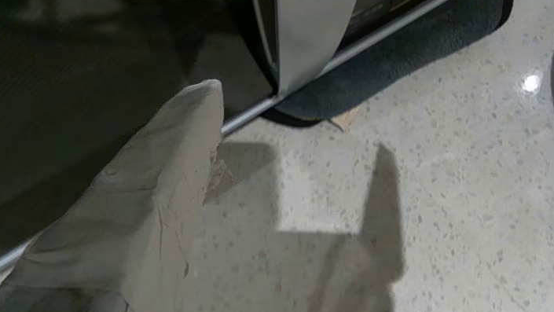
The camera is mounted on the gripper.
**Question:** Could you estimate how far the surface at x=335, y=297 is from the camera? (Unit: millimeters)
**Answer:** 254 mm

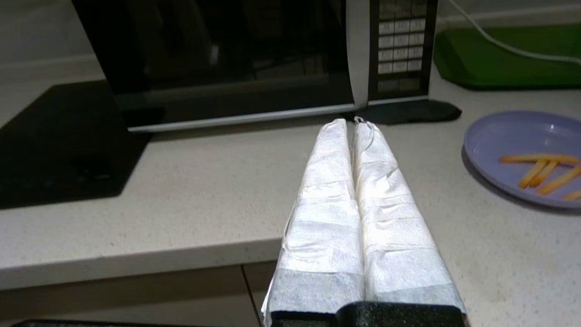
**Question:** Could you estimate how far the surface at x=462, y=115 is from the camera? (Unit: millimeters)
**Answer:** 556 mm

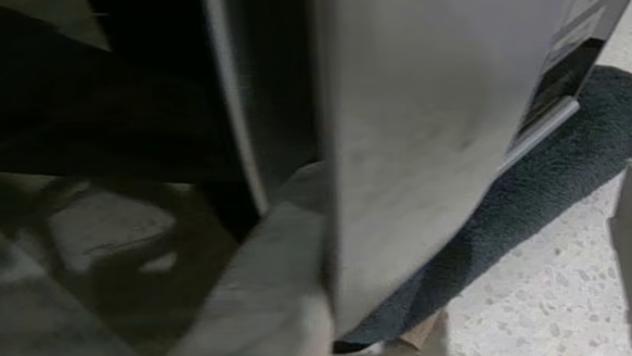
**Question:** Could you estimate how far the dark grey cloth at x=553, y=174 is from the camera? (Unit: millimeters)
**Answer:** 233 mm

